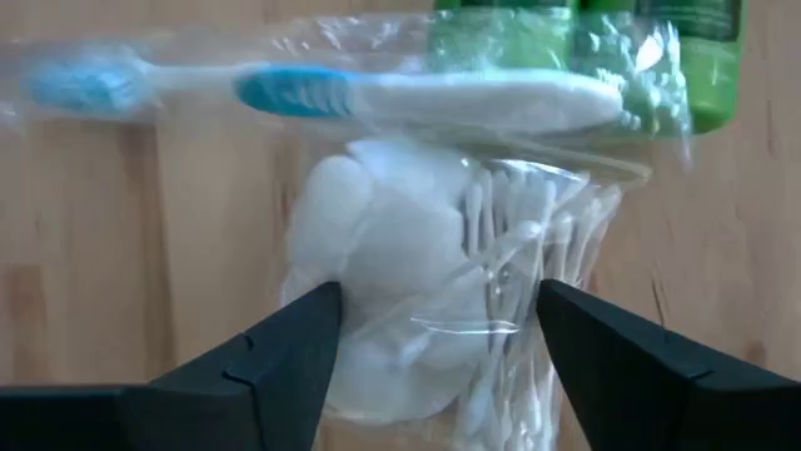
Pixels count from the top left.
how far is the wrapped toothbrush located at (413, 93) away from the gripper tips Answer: 52 mm, roughly.
